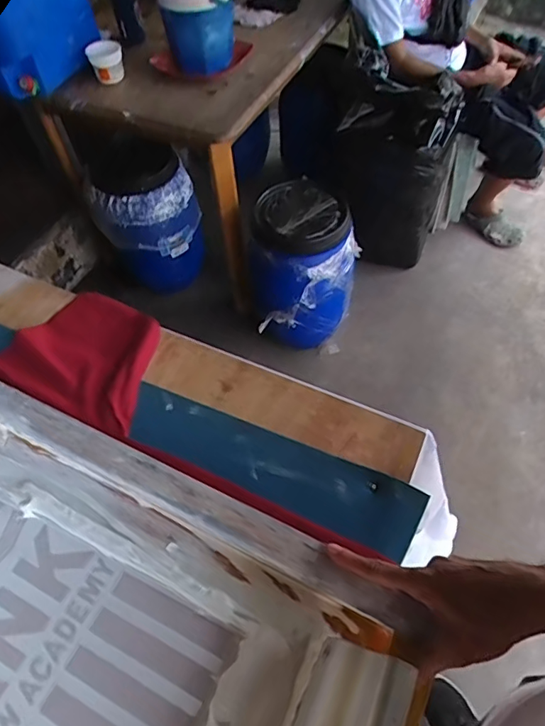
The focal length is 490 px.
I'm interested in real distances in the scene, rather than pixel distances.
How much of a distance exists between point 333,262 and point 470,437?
747 millimetres

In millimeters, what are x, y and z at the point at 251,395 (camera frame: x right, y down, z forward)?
(-26, 41, 622)

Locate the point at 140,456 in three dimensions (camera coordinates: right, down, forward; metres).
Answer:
(-0.145, 0.103, 0.547)

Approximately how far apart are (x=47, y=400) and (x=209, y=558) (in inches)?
11.23

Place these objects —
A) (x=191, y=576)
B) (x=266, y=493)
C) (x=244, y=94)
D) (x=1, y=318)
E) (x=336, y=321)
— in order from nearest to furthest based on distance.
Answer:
(x=191, y=576) < (x=266, y=493) < (x=1, y=318) < (x=244, y=94) < (x=336, y=321)

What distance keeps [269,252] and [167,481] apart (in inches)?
36.73

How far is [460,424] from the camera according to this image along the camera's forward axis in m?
1.647

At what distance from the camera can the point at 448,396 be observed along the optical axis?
5.552 feet

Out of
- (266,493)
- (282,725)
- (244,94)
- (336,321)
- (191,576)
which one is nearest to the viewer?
(282,725)

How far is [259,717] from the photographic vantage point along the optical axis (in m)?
0.434

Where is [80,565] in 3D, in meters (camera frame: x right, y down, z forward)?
(-0.198, 0.209, 0.519)

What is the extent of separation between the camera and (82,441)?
1.844 ft

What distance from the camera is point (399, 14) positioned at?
4.882 ft

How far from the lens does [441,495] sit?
2.576ft

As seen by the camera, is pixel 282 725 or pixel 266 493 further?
pixel 266 493

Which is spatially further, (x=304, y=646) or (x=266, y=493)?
(x=266, y=493)

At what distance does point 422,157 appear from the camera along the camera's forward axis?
1.545 meters

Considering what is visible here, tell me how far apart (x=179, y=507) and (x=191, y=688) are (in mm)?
158

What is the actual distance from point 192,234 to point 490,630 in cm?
154.9

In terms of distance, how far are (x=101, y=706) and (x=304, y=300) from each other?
3.636 ft

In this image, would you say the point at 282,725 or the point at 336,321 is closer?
the point at 282,725

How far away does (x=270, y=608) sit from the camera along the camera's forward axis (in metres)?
0.484

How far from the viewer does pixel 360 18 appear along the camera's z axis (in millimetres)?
1522
